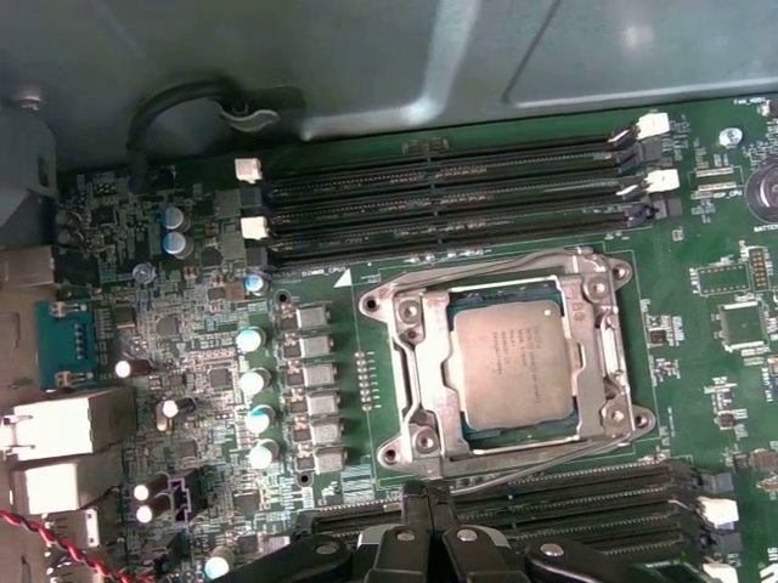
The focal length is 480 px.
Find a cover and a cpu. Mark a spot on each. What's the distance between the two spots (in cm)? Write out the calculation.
Cover: pixel (604, 352), depth ~ 17.4 cm
Cpu: pixel (511, 362), depth ~ 16.9 cm
Offset across the image ~ 3.5 cm
Depth offset = 17.4 - 16.9 = 0.5 cm
Straight-line distance = sqrt(offset across the image**2 + depth offset**2) = sqrt(3.5**2 + 0.5**2) = 3.5 cm
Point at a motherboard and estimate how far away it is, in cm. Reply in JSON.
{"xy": [182, 329], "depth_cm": 17.6}
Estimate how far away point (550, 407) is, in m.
0.169
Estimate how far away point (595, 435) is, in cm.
17.1
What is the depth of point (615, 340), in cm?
17.4
